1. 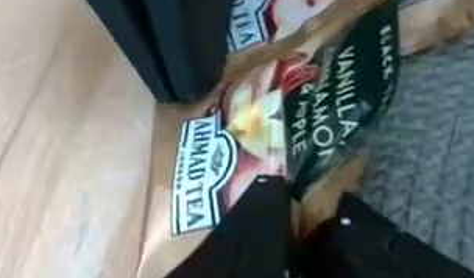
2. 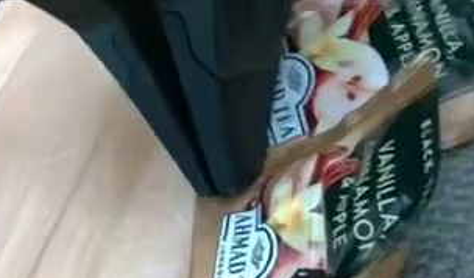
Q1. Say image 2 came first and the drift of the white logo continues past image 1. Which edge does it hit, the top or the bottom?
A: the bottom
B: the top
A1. B

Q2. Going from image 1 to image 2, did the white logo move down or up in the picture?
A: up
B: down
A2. B

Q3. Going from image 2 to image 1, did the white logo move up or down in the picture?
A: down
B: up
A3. B

